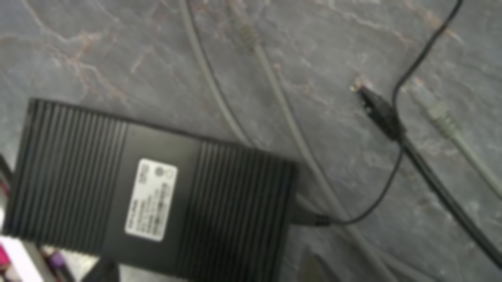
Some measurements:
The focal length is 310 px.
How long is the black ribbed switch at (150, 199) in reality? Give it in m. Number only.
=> 0.146
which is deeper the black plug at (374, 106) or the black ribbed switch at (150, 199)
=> black plug
